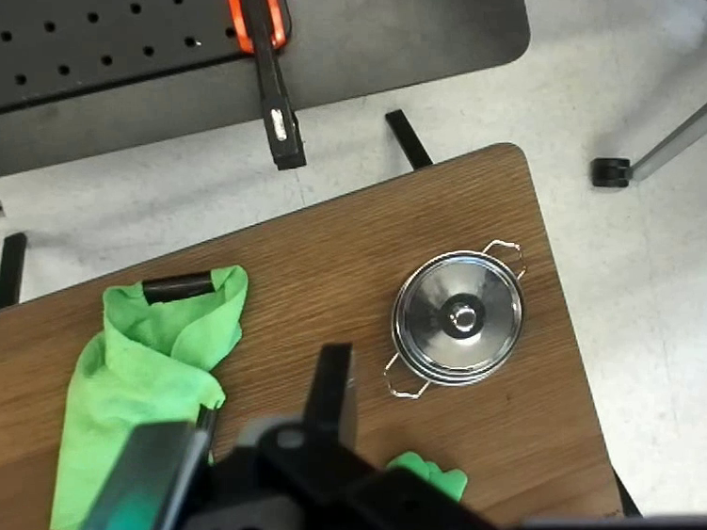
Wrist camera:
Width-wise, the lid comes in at ten centimetres.
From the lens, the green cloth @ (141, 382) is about forty-six centimetres away.
